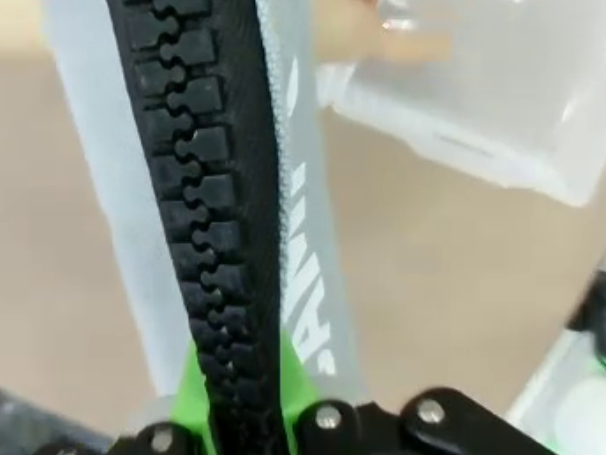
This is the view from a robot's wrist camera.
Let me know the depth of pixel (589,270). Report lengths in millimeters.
566 millimeters.
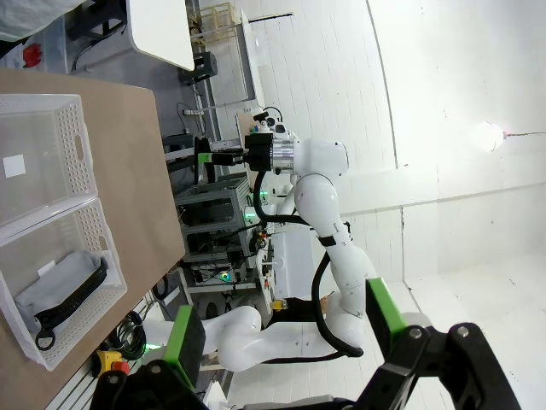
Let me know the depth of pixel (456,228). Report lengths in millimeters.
4147 millimeters.
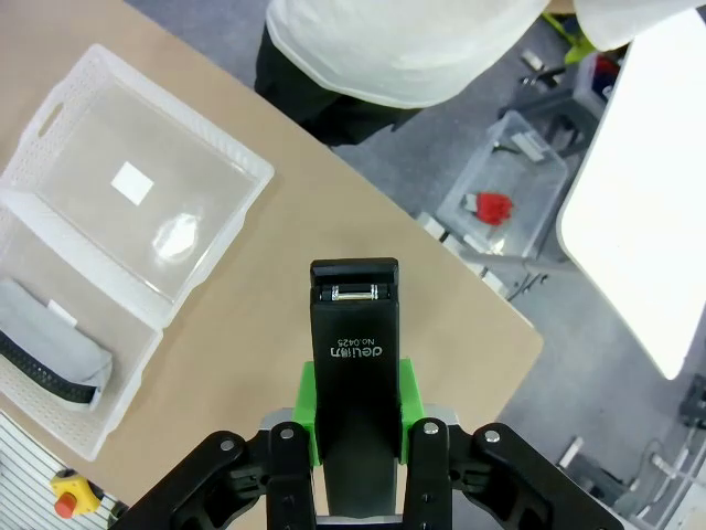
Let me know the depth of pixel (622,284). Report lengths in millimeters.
647 millimeters.
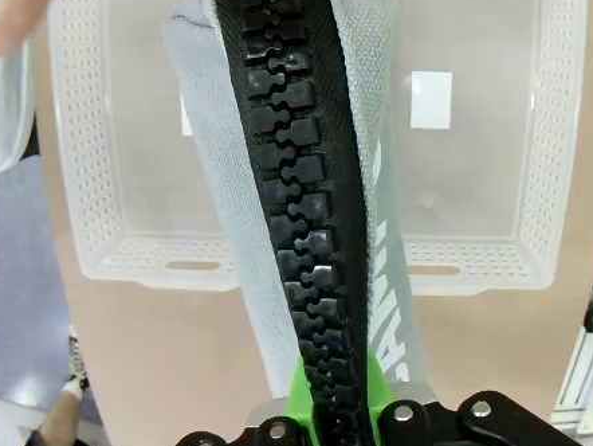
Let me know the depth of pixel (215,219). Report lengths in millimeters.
472 millimeters.
